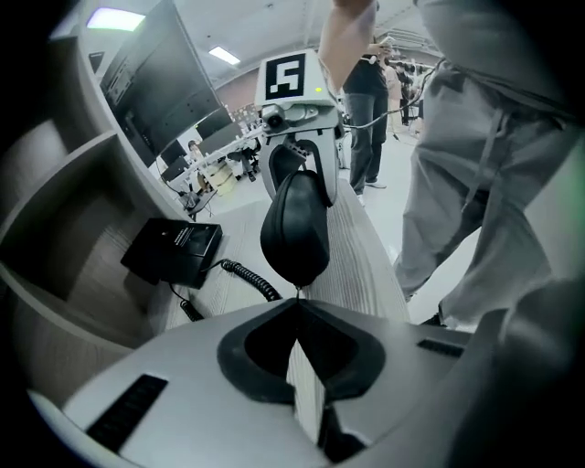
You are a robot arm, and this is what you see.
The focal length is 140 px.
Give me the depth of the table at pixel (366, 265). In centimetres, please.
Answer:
13.5 centimetres.
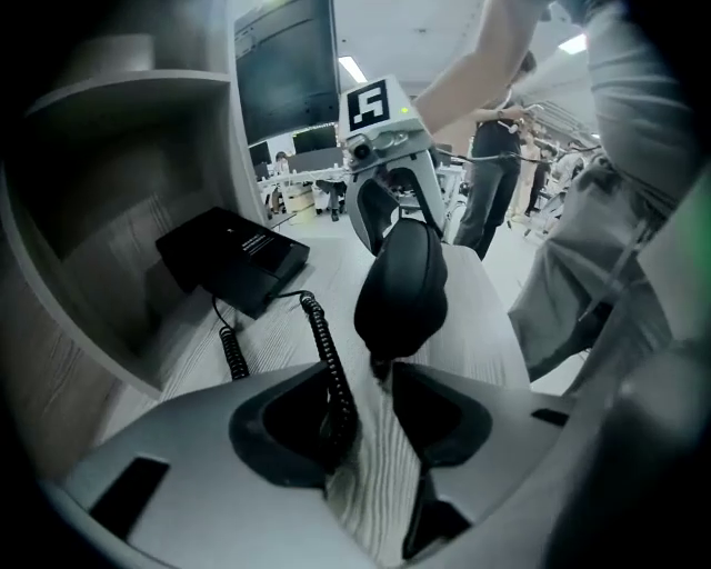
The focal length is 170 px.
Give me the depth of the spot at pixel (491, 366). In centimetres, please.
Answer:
10.6 centimetres.
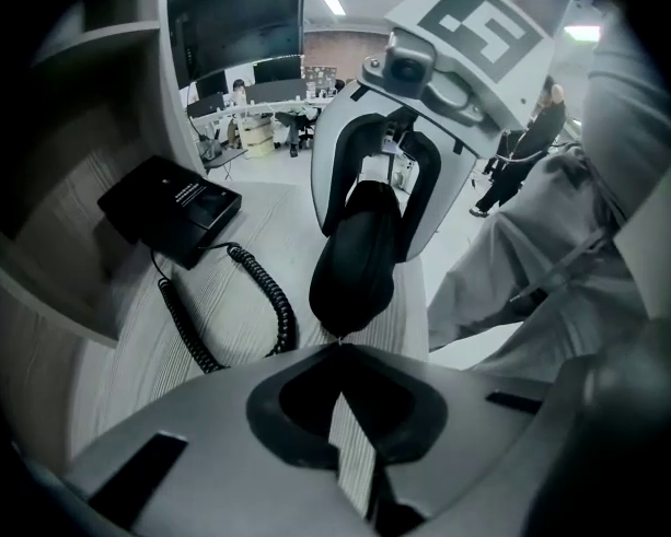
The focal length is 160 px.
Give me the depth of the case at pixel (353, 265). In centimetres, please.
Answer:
9.3 centimetres.
